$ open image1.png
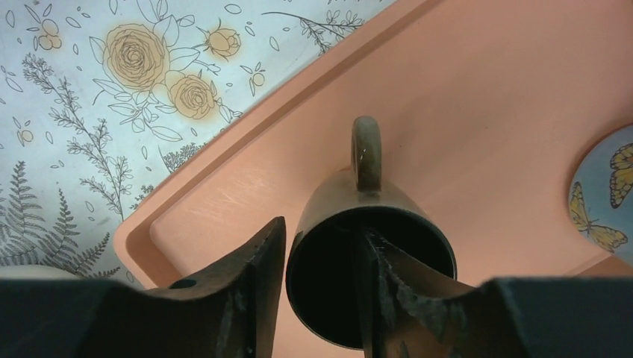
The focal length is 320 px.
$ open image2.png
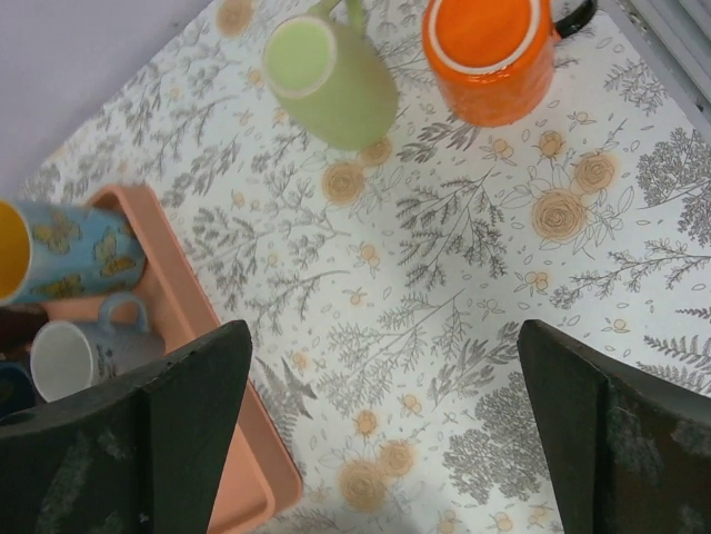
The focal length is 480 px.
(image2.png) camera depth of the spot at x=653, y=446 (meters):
0.073
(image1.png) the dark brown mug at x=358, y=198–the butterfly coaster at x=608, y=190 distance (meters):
0.149
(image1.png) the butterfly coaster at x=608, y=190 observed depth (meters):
0.175
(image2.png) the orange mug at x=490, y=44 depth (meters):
0.300
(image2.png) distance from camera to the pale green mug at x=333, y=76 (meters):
0.323
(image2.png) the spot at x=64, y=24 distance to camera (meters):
0.438
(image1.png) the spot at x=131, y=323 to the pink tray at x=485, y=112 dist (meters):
0.210
